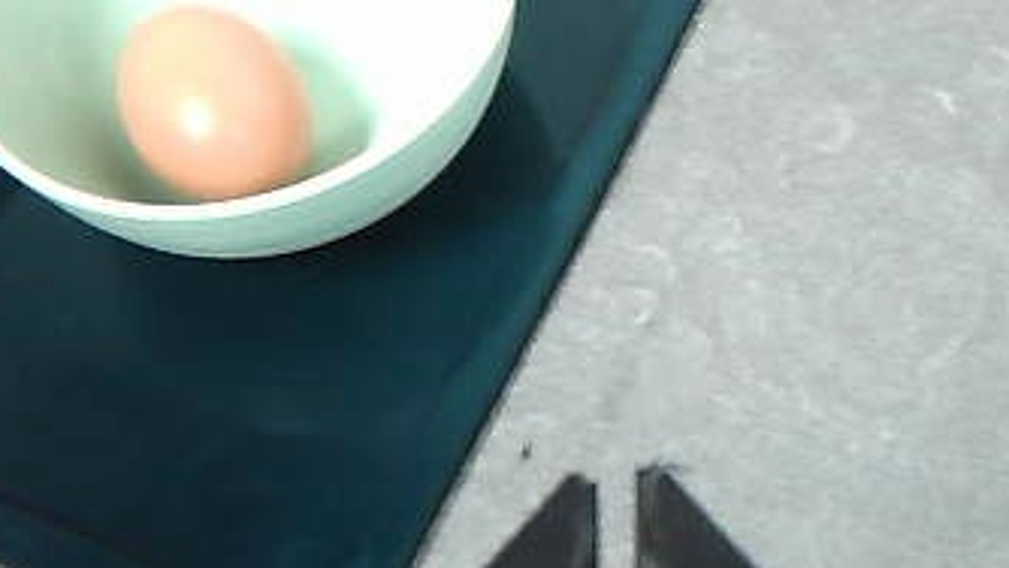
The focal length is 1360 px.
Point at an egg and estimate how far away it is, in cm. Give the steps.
Position in the image: (212, 101)
Edges: (123, 119), (304, 83)
Span in the image = √((304 - 123)² + (119 - 83)²) = 185 px
Physical span ≈ 4.3 cm
Distance = focal length · physical span / span in the image = 1360 · 4.3 / 185 = 31.6 cm
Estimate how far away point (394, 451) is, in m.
0.316
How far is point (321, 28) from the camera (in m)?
0.371
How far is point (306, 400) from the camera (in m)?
0.325
